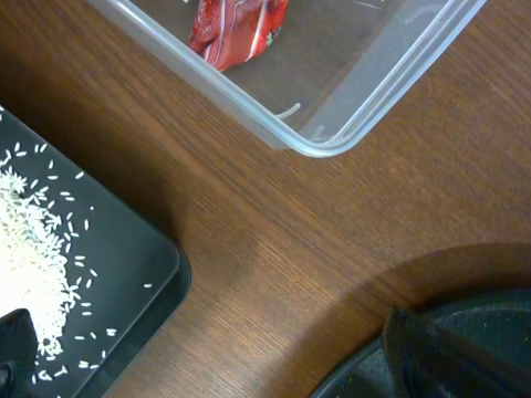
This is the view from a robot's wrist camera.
(1) Determine whether the shallow black tray at pixel [138, 275] is within 7 cm of the end-effector fingertips.
Solution: no
